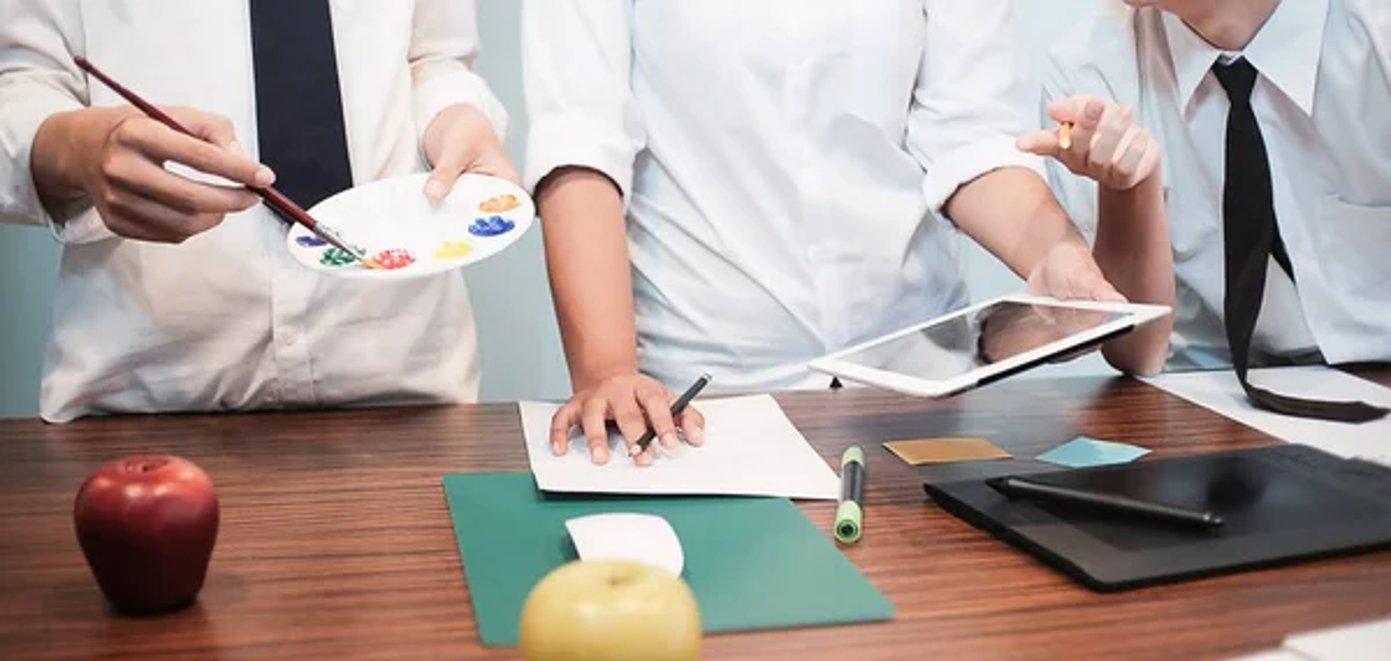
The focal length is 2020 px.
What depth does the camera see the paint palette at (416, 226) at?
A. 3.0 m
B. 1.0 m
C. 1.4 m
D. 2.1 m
C
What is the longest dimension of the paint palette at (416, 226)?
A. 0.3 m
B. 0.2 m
B
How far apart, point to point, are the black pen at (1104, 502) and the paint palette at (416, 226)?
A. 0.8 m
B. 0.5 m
B
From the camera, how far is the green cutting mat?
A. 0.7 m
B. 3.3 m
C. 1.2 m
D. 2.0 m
C
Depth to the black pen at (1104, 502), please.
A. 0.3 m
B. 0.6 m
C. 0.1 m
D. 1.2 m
D
